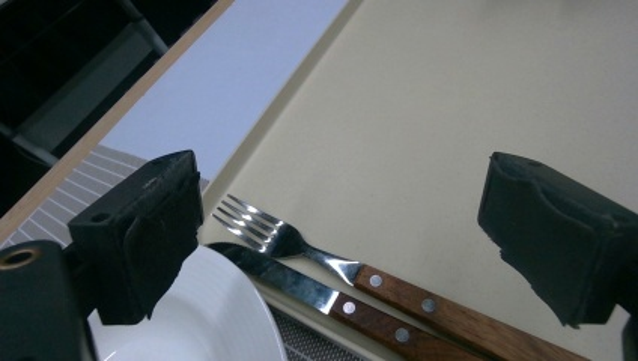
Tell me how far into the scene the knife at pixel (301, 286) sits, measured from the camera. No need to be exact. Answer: 18 centimetres
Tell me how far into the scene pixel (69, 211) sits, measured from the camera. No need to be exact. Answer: 31 centimetres
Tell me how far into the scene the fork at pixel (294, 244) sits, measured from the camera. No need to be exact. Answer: 20 centimetres
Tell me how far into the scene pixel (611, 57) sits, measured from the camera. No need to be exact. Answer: 20 centimetres
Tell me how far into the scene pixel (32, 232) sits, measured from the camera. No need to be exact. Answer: 31 centimetres
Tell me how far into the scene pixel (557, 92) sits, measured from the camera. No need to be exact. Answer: 20 centimetres
